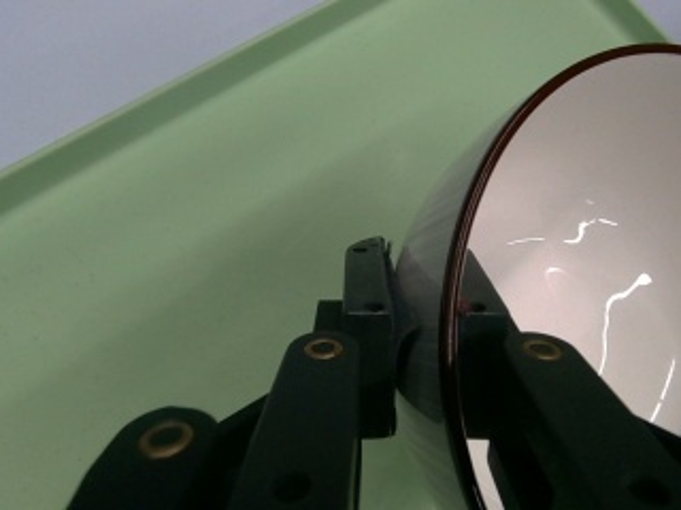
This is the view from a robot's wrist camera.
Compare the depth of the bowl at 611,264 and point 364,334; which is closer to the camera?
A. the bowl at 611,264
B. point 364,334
B.
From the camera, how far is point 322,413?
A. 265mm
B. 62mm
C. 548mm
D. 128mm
B.
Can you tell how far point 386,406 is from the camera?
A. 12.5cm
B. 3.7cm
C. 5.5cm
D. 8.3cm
D.
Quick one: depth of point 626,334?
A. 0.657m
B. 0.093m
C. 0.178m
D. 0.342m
C.
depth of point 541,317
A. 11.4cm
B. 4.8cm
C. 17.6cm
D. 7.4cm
C.
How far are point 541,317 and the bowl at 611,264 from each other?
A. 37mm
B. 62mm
A.
